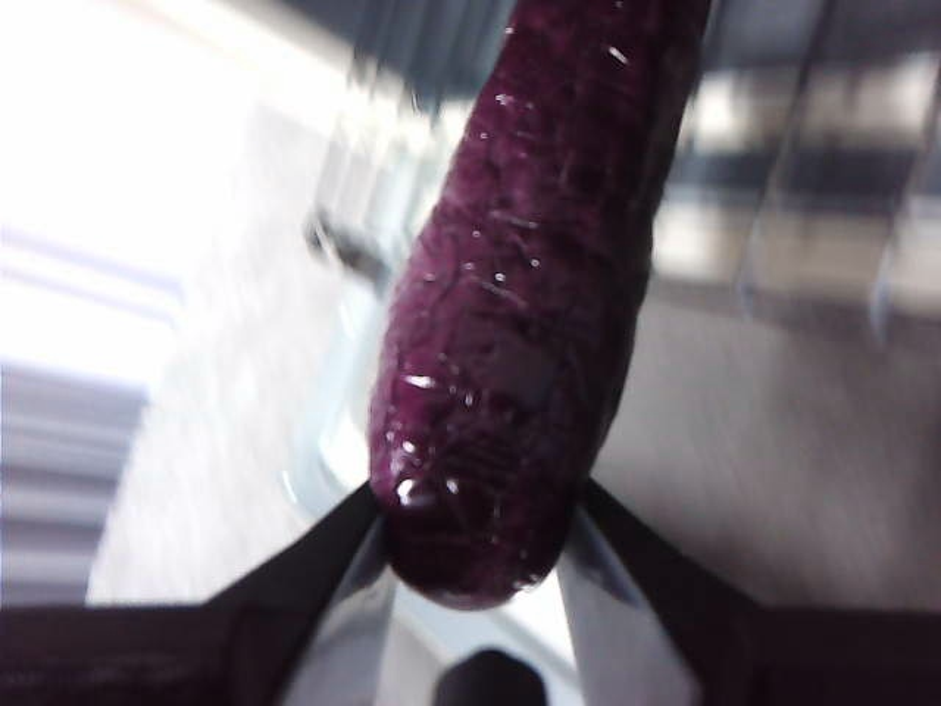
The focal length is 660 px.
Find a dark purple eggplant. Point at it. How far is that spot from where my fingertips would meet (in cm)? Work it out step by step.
Where the fingertips would meet: pixel (481, 478), depth ≈ 13.4 cm
Dark purple eggplant: pixel (518, 297), depth ≈ 10.3 cm
Ahead = object depth - fingertip depth = 10.3 - 13.4 = -3.1 cm
Right of the fingertips ≈ 0.6 cm
Down from the fingertips ≈ -3.4 cm
Total distance = sqrt(ahead^2 + right^2 + down^2) = sqrt((-3.1)^2 + 0.6^2 + (-3.4)^2) = 4.6 cm
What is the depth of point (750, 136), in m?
0.216
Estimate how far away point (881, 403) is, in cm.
17.4
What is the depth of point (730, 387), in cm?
20.4
